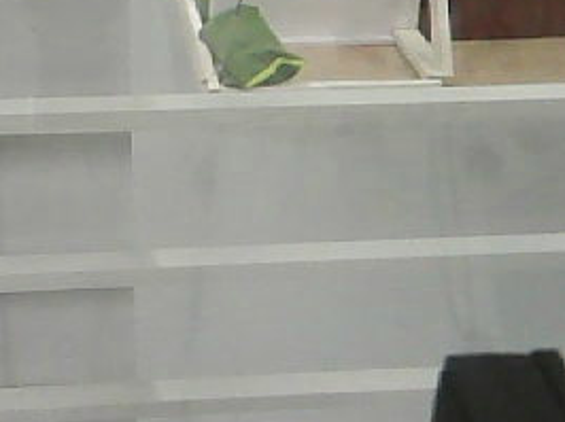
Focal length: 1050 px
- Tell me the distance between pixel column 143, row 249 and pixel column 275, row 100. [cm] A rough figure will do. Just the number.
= 8
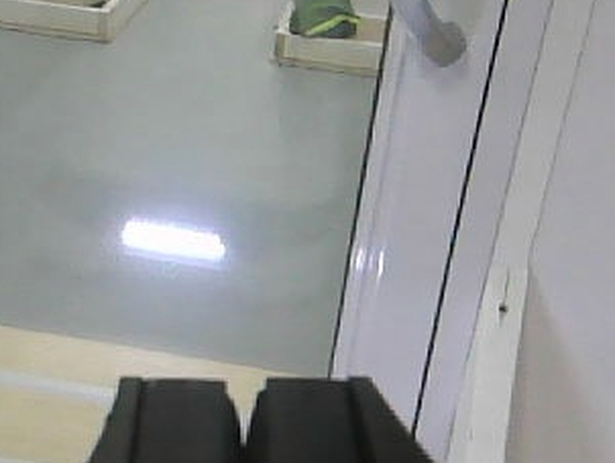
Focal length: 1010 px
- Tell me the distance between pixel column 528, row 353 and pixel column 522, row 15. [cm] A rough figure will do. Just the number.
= 28
